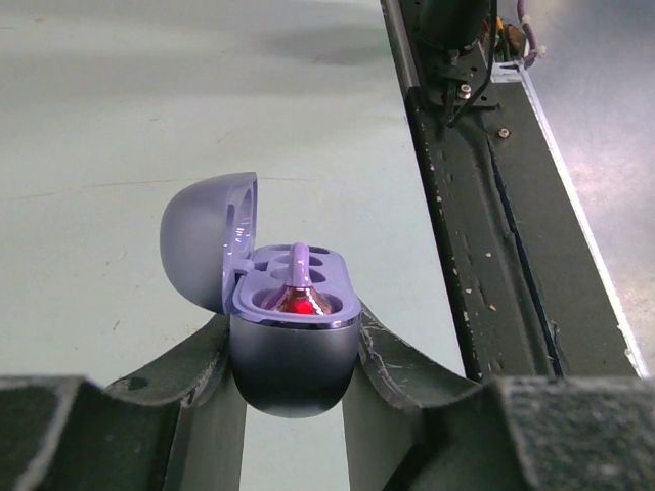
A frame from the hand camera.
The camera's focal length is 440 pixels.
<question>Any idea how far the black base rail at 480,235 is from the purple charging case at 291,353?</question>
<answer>314 millimeters</answer>
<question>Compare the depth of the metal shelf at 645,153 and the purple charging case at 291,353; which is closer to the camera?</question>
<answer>the purple charging case</answer>
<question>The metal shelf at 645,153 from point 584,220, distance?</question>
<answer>115 millimeters</answer>
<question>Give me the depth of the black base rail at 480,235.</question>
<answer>367 millimeters</answer>
